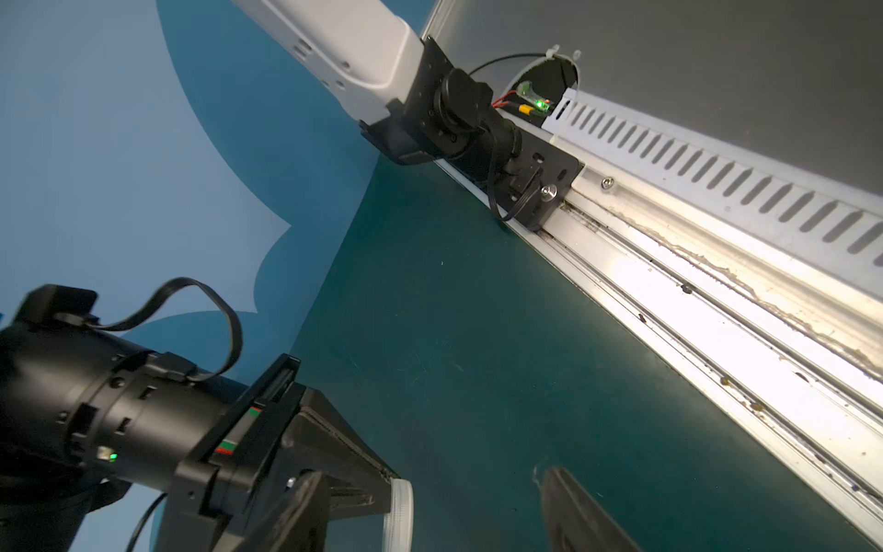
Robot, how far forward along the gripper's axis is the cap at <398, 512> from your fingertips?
about 34 millimetres

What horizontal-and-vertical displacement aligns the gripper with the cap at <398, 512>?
19 millimetres to the left, 75 millimetres down

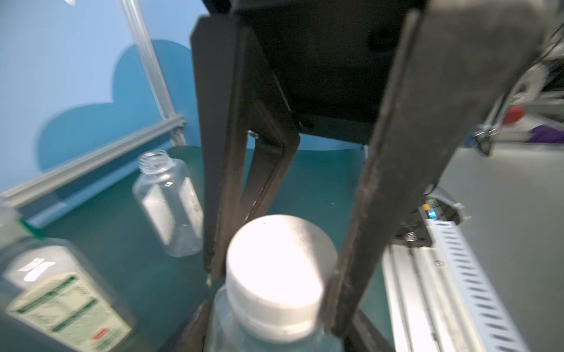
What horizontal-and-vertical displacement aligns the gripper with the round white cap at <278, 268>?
0 millimetres to the left, 37 millimetres up

